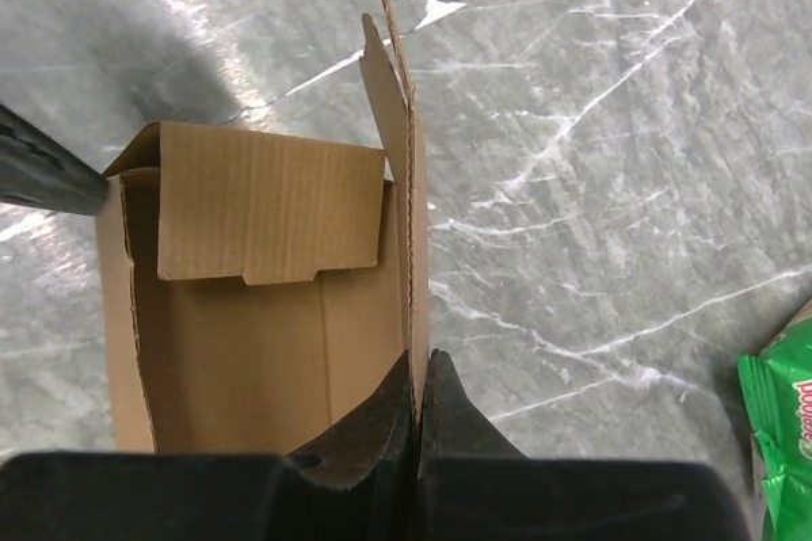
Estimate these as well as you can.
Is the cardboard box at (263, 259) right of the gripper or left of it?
Left.
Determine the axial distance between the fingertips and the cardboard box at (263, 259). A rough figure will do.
5 centimeters.
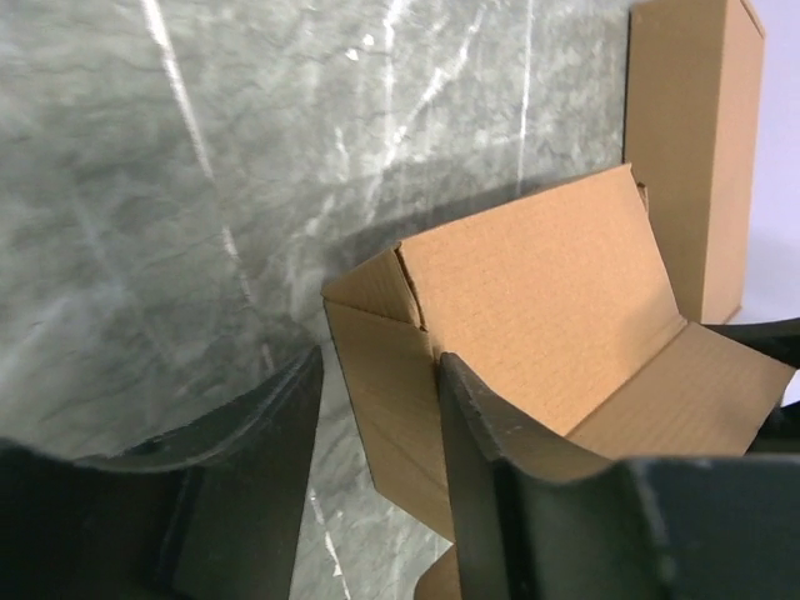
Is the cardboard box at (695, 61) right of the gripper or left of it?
Right.
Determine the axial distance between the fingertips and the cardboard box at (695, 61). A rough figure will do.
27 centimeters.
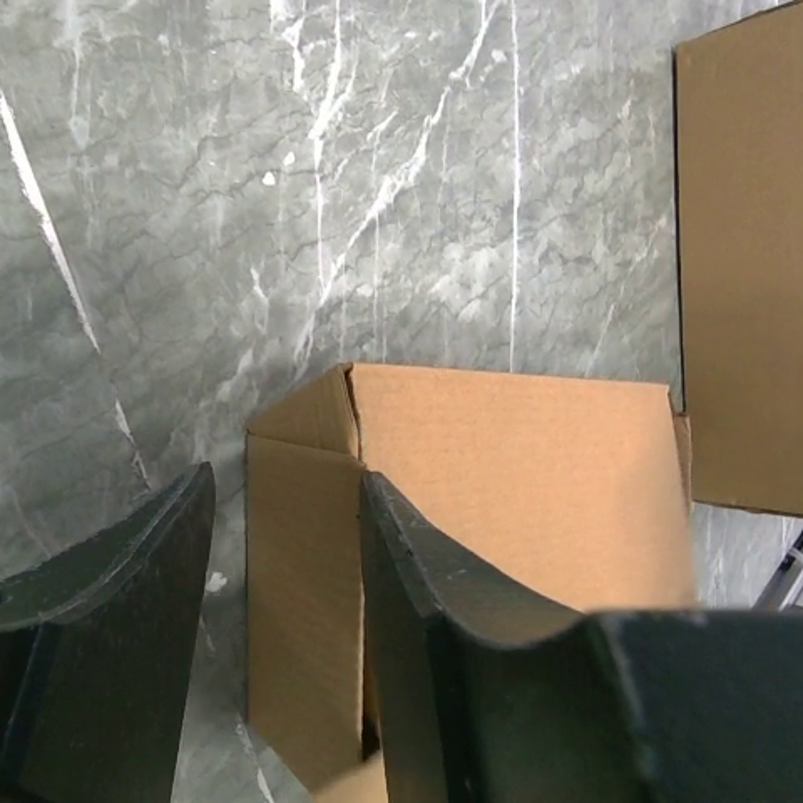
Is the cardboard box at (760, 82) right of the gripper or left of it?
Right.
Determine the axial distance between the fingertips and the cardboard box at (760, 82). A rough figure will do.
26 centimeters.
